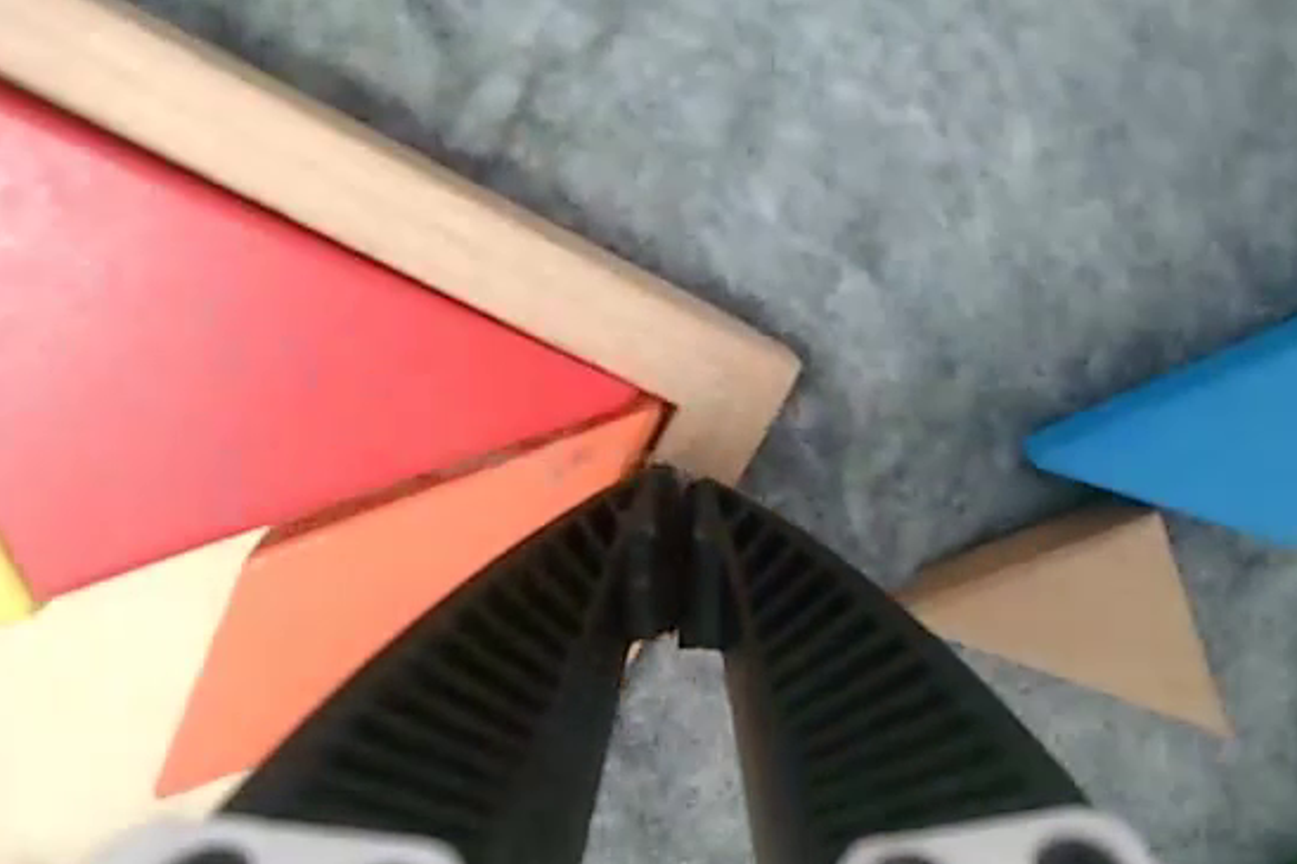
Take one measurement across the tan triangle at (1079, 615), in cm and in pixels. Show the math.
Real span ≈ 2.3 cm
Edges: (1057, 677), (1118, 508)
Apparent span = √((1118 − 1057)² + (677 − 508)²) = 180 px
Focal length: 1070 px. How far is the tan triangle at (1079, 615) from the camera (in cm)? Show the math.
Depth = focal length × real span ÷ apparent span = 1070 × 2.3 ÷ 180 = 13.7 cm
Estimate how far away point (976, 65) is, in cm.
11.8
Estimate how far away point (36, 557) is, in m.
0.119
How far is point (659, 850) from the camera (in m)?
0.148
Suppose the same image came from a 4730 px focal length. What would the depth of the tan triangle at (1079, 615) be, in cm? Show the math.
Depth = focal length × real span ÷ apparent span = 4730 × 2.3 ÷ 180 = 60.4 cm
